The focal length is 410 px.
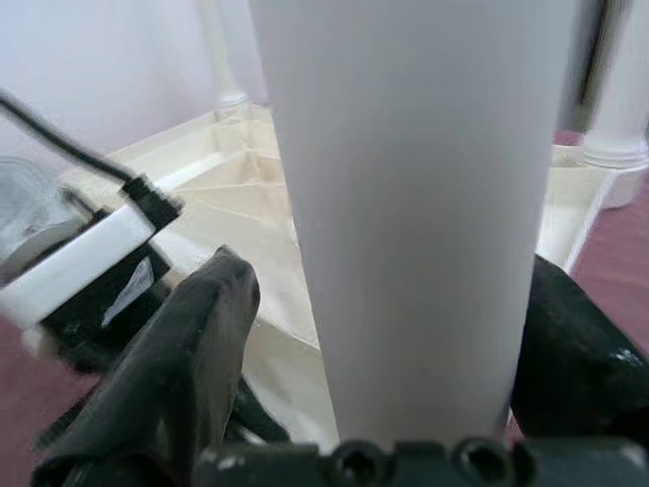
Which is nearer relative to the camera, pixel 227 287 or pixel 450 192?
pixel 450 192

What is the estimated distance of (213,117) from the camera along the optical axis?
1.654 ft

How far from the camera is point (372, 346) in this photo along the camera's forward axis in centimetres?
6.3

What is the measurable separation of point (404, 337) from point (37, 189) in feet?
0.488

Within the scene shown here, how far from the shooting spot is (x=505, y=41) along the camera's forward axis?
0.149ft

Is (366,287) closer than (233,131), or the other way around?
(366,287)

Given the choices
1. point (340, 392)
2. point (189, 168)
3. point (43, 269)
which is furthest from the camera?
point (189, 168)

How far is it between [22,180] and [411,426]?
0.508ft

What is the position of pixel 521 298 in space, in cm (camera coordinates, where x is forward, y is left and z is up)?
(6.0, -2.9, -1.1)

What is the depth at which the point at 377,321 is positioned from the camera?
0.061m

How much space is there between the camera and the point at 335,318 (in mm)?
65

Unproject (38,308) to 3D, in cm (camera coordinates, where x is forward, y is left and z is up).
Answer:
(11.8, 8.4, -2.4)

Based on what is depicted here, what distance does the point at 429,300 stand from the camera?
0.057m

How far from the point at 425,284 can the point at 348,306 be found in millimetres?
13

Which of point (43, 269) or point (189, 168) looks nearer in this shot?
point (43, 269)

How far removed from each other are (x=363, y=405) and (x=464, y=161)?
0.046 m

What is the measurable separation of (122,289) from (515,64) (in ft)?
0.429

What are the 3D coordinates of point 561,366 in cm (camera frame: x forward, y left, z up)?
(6.2, -3.6, -2.2)

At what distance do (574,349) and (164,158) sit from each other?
46.3 cm

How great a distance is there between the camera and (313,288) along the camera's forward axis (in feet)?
0.218

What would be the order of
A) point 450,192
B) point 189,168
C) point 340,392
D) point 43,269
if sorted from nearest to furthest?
point 450,192 < point 340,392 < point 43,269 < point 189,168

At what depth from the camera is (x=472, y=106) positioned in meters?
0.048

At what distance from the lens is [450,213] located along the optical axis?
0.053 meters
